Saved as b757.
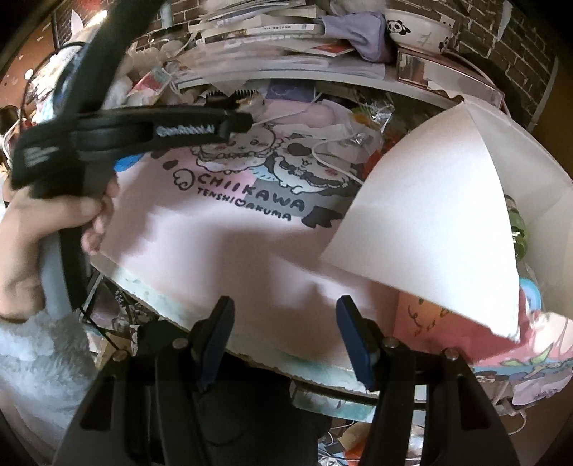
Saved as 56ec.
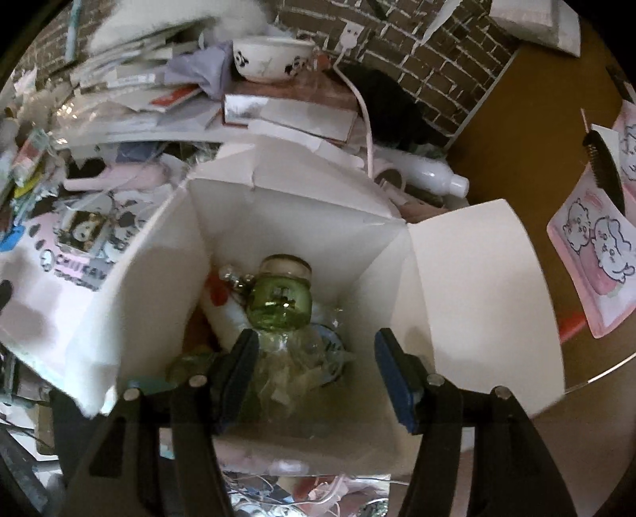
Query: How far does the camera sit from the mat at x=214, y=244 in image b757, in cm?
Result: 18.6cm.
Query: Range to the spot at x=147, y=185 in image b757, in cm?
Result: 22.2cm.
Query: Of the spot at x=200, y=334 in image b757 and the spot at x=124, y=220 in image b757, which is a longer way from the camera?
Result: The spot at x=124, y=220 in image b757.
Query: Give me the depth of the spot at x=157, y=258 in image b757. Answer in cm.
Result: 17.7cm.
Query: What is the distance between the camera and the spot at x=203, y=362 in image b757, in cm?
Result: 6.9cm.
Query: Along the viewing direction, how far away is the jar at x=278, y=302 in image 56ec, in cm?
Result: 16.4cm.
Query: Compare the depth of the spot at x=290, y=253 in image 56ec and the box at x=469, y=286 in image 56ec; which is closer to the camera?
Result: The box at x=469, y=286 in image 56ec.
